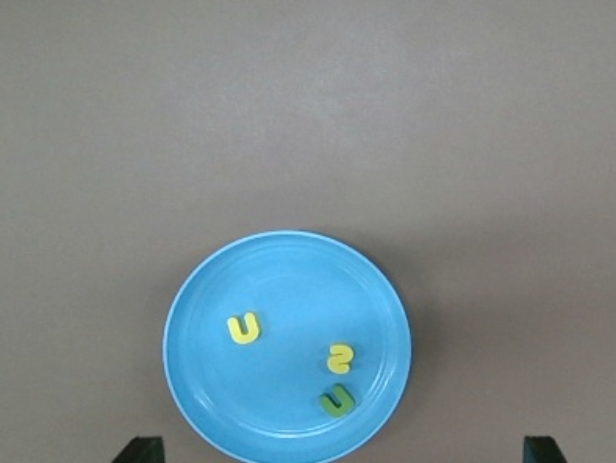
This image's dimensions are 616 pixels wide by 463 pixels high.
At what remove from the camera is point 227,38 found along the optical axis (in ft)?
1.613

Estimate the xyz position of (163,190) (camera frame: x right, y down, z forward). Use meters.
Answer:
(-0.116, -0.034, 0.510)

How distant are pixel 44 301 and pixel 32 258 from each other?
0.036 meters

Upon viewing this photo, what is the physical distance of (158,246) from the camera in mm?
516

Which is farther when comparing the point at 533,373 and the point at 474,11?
the point at 533,373

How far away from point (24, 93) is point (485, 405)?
0.460 metres

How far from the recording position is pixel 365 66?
1.599ft

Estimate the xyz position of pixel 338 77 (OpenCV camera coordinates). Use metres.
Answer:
(0.025, -0.125, 0.490)

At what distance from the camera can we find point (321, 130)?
0.496 meters

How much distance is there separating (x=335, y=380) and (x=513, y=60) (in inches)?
12.04

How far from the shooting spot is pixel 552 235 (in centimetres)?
49.4

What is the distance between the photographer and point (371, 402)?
507 millimetres

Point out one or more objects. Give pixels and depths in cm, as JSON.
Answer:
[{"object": "blue plate", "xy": [227, 402], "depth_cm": 52.1}]

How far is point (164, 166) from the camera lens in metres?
0.507

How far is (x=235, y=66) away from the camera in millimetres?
494

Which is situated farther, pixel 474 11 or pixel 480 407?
pixel 480 407

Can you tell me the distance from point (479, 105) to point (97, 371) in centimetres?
38.7
